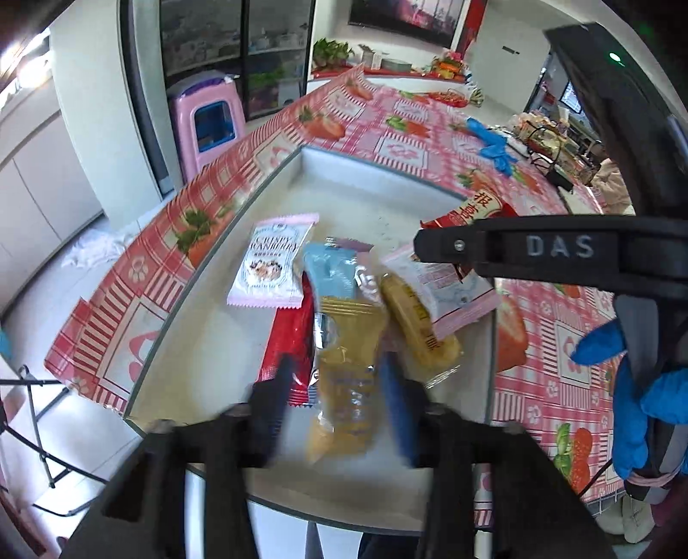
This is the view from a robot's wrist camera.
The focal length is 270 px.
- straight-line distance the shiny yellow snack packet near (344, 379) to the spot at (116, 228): 126.0cm
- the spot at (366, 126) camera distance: 36.5cm
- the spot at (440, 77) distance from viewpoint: 202.8cm
